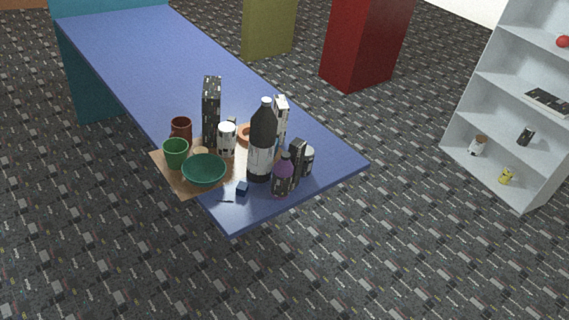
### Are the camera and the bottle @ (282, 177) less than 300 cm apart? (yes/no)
Yes

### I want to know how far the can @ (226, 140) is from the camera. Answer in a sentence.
The estimated depth of the can @ (226, 140) from the camera is 139 cm.

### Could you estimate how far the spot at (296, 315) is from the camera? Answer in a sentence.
The picture puts the spot at (296, 315) at a depth of 177 cm.

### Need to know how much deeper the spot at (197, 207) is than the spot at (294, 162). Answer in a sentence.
Behind the spot at (294, 162), at a greater camera distance, sits the spot at (197, 207), by 89 cm.

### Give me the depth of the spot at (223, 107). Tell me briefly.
The spot at (223, 107) is at a depth of 169 cm.

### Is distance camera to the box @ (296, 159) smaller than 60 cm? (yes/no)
No

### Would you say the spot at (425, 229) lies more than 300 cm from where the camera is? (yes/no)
No

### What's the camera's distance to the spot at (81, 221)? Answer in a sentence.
The spot at (81, 221) lies at roughly 201 cm from the camera.

